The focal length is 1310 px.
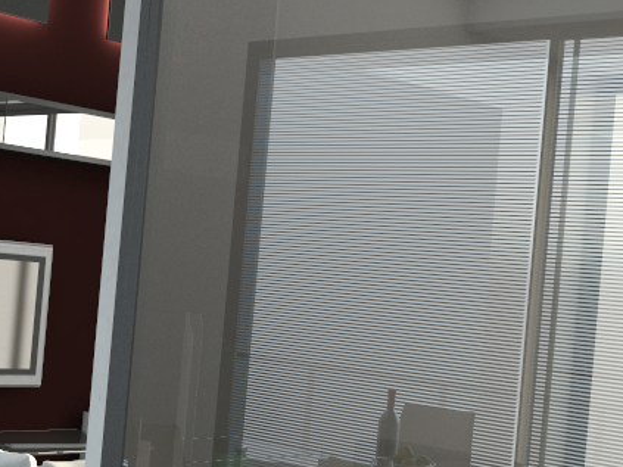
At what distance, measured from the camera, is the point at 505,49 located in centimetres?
202

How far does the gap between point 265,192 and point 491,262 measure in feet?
1.70

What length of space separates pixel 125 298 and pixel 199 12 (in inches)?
22.6

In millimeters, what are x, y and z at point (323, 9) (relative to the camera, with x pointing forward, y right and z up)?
(2299, 21, 391)

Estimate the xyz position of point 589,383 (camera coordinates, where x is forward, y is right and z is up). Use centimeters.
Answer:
(187, 40, -22)

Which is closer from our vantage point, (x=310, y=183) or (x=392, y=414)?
(x=392, y=414)

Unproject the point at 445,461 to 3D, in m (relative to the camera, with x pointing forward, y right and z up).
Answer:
(2.03, 0.21, -0.36)

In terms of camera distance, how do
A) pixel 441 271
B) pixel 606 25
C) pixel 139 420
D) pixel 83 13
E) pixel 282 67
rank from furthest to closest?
1. pixel 83 13
2. pixel 139 420
3. pixel 282 67
4. pixel 441 271
5. pixel 606 25

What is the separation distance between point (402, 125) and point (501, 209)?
0.25 meters

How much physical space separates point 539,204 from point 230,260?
67 centimetres

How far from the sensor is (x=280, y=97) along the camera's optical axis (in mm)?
2352

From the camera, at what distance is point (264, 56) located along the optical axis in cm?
239

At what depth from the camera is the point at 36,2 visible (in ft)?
24.6

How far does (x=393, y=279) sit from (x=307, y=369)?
0.24 m

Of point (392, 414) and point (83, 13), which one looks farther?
point (83, 13)

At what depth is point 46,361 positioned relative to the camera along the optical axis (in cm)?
769

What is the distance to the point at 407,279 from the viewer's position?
2116 mm

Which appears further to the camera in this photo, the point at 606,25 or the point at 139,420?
the point at 139,420

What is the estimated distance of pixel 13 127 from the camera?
7.12 m

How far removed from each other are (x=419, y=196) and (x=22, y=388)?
5.84 metres

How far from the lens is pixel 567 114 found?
1.93 meters

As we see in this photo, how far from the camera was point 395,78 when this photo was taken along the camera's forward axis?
2171 mm

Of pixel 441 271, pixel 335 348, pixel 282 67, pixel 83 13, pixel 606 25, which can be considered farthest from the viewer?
pixel 83 13
